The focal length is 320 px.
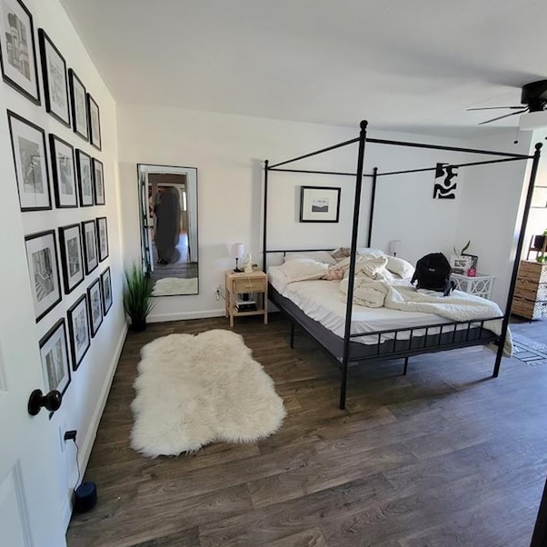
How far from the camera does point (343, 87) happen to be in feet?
9.06

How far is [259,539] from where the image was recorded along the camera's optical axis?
149 cm

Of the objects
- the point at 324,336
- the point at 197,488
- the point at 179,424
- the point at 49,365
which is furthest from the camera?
the point at 324,336

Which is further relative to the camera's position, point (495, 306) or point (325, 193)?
point (325, 193)

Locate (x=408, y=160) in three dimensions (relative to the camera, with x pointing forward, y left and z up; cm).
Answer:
(462, -200, 168)

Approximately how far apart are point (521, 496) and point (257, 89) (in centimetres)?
349

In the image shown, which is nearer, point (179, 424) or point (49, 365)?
point (49, 365)

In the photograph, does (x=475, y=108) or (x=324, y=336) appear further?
(x=475, y=108)

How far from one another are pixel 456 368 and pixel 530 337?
63.0 inches

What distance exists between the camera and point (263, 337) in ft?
12.0

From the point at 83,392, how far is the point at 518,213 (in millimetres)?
5246

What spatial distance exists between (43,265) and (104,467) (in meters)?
1.26

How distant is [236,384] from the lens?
2673 millimetres

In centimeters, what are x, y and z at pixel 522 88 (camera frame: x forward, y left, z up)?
(263, -213, 158)

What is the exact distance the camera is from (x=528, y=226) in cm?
453

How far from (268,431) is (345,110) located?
3229mm

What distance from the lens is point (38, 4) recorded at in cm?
146

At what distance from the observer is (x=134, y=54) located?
228cm

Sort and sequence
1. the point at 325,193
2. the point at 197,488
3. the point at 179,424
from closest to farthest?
1. the point at 197,488
2. the point at 179,424
3. the point at 325,193

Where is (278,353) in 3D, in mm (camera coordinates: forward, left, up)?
(3305, -54, -828)

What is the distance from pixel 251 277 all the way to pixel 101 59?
8.01 ft

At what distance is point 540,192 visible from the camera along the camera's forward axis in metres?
4.41

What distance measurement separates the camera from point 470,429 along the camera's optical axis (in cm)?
224
